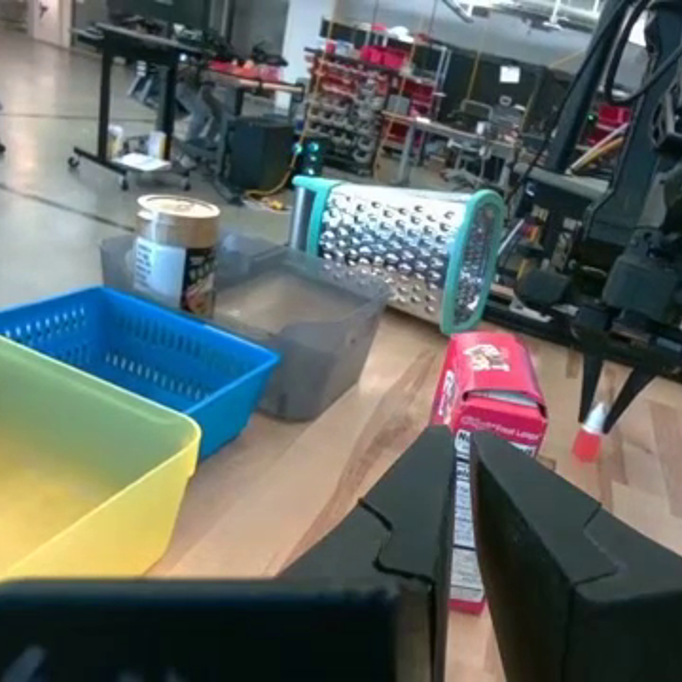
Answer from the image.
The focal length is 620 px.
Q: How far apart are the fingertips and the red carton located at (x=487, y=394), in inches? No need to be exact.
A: 7
